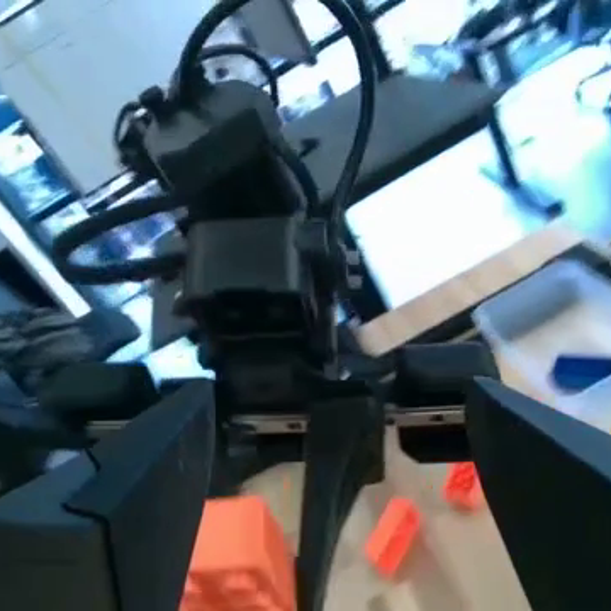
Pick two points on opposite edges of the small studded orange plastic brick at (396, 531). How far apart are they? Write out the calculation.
True size ≈ 6.9 cm
Edges: (375, 568), (412, 503)
Size in the image = √((412 − 375)² + (568 − 503)²) = 75 px
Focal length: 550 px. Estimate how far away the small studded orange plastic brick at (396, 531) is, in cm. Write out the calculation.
Depth = focal length × true size ÷ size in the image = 550 × 6.9 ÷ 75 = 50.6 cm
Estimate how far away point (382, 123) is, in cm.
113.6
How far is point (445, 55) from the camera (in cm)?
239.6
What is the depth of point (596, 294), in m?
0.637
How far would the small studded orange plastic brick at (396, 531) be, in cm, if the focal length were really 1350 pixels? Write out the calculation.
Depth = focal length × true size ÷ size in the image = 1350 × 6.9 ÷ 75 = 124.2 cm
